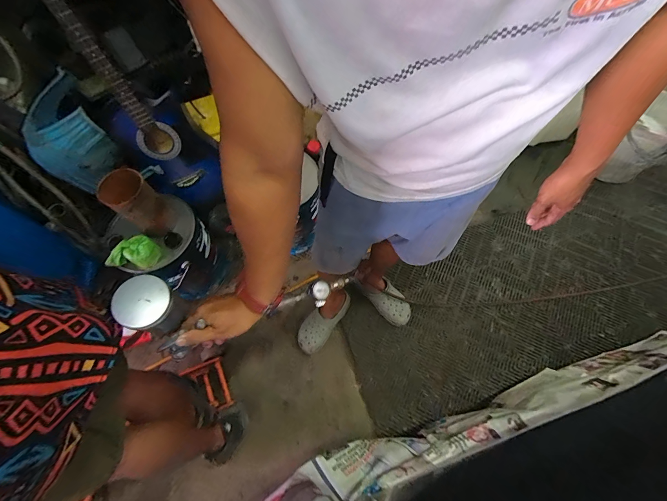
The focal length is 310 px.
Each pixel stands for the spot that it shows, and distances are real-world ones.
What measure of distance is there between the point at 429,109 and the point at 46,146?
1.029 metres

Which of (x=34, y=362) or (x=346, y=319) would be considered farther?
(x=346, y=319)

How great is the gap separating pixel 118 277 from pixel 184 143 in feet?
2.143

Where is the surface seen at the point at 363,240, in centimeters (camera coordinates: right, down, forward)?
(6.9, -2.2, 71.6)

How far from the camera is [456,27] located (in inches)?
9.14

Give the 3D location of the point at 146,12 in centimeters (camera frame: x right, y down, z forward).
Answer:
(-61.6, -78.1, 102.9)

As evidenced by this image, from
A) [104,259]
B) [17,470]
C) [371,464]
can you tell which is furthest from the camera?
[104,259]

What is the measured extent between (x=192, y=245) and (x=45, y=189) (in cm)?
54.7

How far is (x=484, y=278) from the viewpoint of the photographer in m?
1.359

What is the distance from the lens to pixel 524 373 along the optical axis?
1.165 metres

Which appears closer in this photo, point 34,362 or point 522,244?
point 34,362

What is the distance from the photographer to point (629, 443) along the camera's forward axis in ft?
2.109

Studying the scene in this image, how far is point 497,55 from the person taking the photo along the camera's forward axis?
0.265 m

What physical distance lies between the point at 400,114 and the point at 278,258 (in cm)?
25.6

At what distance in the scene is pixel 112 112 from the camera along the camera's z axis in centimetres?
100.7

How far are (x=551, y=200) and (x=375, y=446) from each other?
0.773 meters

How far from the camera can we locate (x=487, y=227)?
142.3 centimetres

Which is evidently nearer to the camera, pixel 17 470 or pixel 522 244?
pixel 17 470

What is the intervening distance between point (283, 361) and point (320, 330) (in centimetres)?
20.1

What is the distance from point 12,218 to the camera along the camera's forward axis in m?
1.074

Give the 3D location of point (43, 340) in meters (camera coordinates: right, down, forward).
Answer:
(-0.334, 0.104, 0.360)

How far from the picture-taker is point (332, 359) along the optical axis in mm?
1270

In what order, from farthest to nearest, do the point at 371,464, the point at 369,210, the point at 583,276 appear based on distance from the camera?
1. the point at 583,276
2. the point at 371,464
3. the point at 369,210
